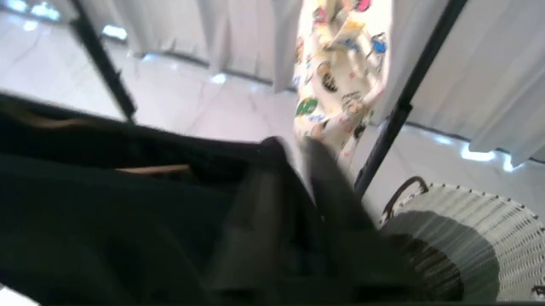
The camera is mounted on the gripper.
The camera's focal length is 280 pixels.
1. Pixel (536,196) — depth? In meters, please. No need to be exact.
about 1.19 m
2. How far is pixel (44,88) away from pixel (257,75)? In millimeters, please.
about 1235 mm
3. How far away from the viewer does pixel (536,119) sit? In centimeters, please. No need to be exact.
about 112 cm
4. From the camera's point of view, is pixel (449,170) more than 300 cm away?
no
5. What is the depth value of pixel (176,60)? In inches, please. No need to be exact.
about 68 in
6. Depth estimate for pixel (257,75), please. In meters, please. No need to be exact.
about 1.60 m
